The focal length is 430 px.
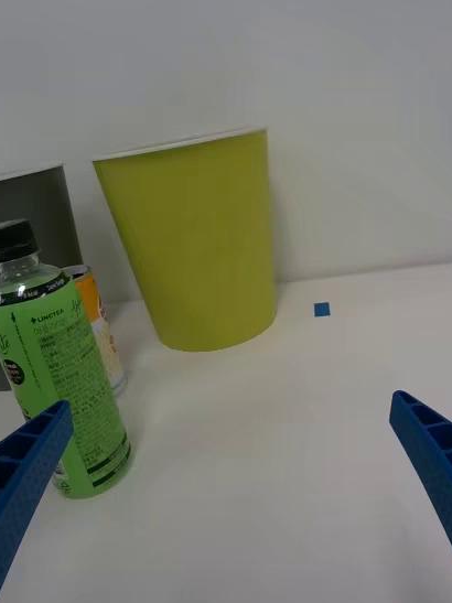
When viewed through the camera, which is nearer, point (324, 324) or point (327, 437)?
point (327, 437)

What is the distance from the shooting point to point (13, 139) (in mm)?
599

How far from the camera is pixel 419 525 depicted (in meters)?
0.264

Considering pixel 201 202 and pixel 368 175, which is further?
pixel 368 175

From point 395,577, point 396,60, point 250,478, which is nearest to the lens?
point 395,577

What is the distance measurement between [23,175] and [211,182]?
0.185 metres

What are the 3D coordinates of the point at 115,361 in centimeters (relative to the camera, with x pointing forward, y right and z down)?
(43.6, -11.0, 5.9)

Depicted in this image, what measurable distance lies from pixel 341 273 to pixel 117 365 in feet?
1.188

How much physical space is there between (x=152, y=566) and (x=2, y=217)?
33.7cm

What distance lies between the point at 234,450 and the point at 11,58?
55.9cm

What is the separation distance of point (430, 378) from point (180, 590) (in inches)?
10.44

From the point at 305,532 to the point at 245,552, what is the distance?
0.039 meters

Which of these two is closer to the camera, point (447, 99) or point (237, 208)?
point (237, 208)

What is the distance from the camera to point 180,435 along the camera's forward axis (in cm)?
37.6

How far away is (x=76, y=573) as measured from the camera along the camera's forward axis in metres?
0.277

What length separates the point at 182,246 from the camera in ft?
1.445

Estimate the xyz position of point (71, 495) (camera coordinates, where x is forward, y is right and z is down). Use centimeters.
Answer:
(32.7, -11.5, 14.4)

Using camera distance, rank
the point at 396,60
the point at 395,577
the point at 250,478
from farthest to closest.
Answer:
the point at 396,60 → the point at 250,478 → the point at 395,577

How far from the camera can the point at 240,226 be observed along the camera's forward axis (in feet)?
1.471

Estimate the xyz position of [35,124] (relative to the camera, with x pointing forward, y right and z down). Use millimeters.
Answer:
(587, -263, -245)

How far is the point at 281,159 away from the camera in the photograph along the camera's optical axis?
0.575 meters

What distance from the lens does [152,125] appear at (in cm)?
57.1

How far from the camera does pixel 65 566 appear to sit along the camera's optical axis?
0.283 meters
